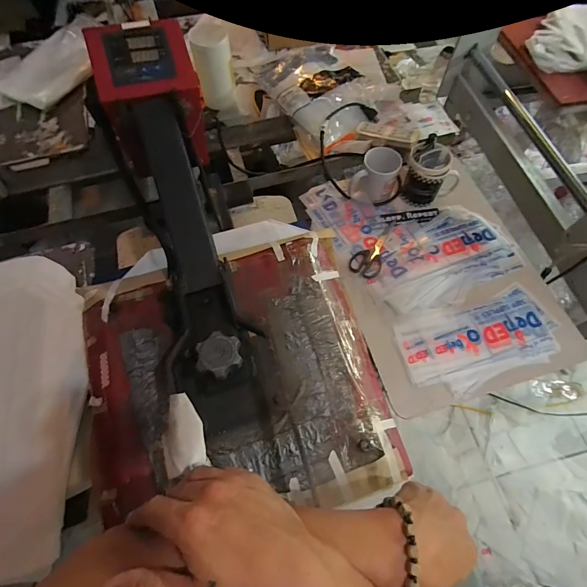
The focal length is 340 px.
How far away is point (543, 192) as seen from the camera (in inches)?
34.16

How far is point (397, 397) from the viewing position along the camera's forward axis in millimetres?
605

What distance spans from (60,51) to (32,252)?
0.64 metres

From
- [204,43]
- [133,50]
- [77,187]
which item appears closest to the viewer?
[133,50]

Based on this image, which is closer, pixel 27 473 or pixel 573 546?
pixel 27 473

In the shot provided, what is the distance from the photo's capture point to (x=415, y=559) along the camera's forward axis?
261 millimetres

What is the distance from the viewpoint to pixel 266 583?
21.5cm

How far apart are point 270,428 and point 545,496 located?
1253 millimetres

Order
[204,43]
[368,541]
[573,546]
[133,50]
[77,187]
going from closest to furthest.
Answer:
[368,541]
[133,50]
[204,43]
[77,187]
[573,546]

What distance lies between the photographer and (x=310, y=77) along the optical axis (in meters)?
0.89

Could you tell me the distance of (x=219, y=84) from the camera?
84.3 centimetres

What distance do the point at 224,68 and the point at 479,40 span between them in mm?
759

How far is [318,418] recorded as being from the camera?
1.457ft

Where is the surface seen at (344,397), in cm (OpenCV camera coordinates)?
(6.8, 13.9, 45.4)

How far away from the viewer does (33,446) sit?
483 mm

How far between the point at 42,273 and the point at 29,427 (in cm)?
29.9

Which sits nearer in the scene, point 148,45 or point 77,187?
point 148,45

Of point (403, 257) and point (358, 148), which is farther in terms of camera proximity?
point (358, 148)

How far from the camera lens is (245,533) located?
9.13 inches

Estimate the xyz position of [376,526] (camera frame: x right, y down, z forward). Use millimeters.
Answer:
(68, 191, 280)

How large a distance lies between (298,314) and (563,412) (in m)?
1.31

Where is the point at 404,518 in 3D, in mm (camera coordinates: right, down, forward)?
(91, 186, 282)

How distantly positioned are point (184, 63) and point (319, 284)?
1.183 ft
